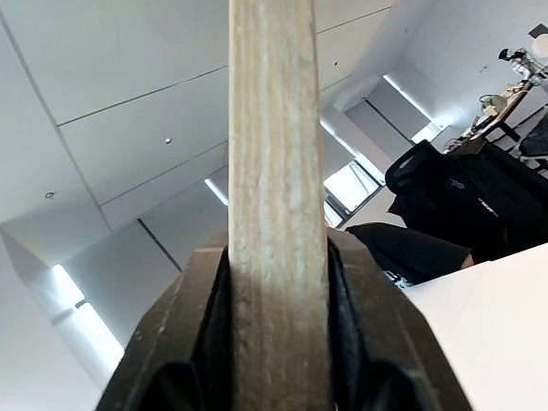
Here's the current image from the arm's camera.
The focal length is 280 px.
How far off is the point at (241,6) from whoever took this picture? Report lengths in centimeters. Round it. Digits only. 8
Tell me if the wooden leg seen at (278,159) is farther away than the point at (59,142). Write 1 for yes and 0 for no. 0
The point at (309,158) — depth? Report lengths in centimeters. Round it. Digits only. 8
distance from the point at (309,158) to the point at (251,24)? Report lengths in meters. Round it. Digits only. 0.04
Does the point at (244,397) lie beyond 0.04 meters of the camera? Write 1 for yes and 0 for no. 1
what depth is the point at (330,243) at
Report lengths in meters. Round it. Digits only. 0.08
